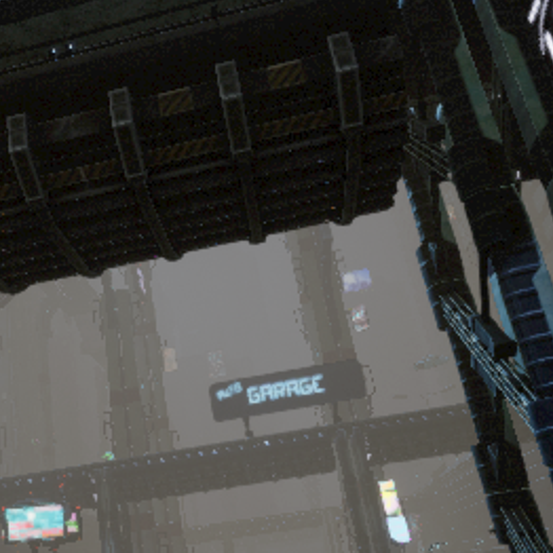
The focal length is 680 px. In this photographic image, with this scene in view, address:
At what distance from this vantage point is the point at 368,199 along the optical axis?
32.6 ft

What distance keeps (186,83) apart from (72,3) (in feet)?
5.43

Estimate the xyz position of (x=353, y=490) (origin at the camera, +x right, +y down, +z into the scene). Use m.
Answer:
(3.78, 11.16, 35.39)

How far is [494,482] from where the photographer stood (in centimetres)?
923

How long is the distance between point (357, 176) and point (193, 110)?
232cm

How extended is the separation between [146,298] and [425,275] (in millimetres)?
52949

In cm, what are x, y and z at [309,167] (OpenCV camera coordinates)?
(35, -139, 914)

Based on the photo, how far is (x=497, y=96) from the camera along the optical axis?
32.1ft

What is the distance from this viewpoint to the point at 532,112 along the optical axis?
27.4 feet

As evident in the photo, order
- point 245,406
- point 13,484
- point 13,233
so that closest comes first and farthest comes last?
1. point 13,233
2. point 245,406
3. point 13,484

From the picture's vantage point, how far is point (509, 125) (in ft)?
31.5

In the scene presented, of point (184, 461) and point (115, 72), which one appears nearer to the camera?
point (115, 72)

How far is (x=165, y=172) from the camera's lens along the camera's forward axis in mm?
8552

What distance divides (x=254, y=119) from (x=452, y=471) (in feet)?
245

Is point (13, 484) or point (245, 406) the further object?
point (13, 484)

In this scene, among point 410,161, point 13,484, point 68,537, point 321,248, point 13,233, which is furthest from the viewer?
point 321,248

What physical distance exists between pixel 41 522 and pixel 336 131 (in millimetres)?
24145

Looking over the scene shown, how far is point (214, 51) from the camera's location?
27.7 ft

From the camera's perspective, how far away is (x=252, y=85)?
834 centimetres

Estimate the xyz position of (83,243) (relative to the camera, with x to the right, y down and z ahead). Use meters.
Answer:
(-2.79, -0.47, 9.39)

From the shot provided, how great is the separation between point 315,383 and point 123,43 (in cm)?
2797

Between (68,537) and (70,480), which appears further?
(70,480)

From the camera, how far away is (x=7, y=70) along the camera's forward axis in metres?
8.48
